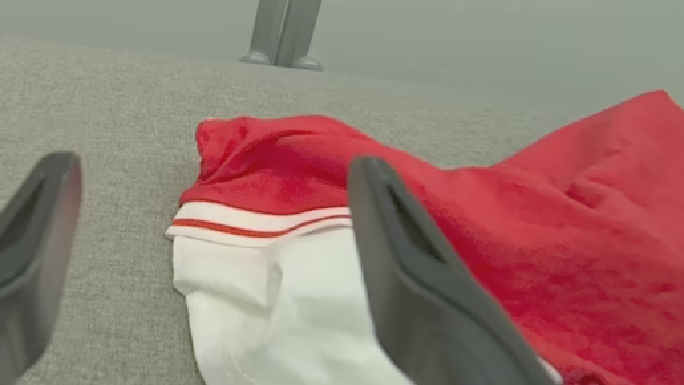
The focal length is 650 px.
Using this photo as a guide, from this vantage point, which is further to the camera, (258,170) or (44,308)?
(258,170)

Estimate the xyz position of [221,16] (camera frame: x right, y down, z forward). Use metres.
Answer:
(-0.138, -0.206, 0.740)

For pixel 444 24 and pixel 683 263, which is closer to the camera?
pixel 683 263

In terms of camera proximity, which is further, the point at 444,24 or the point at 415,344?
the point at 444,24

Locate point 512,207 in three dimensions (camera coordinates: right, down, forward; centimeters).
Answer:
(6.4, 0.5, 27.2)

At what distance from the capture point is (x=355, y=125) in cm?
39.7

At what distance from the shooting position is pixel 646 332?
251 millimetres

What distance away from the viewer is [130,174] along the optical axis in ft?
0.976

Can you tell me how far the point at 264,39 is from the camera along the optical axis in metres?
0.773

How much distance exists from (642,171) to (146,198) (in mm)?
225

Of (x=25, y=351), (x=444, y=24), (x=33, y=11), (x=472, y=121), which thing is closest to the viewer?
(x=25, y=351)

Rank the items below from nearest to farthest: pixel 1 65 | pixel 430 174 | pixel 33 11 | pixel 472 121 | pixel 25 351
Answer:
pixel 25 351, pixel 430 174, pixel 1 65, pixel 472 121, pixel 33 11

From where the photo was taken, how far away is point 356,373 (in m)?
0.215

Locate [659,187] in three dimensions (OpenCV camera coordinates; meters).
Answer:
(0.134, -0.003, 0.316)

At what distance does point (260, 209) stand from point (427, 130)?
0.182 m

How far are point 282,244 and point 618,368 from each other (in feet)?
0.390

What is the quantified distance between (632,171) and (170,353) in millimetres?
224

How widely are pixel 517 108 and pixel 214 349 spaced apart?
1.094ft

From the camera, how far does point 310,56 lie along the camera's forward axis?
0.802 m

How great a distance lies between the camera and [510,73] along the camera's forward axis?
2.906 feet

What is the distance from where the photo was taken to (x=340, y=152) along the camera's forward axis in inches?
10.39

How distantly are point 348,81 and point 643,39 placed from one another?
0.592m

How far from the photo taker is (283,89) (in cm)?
42.2
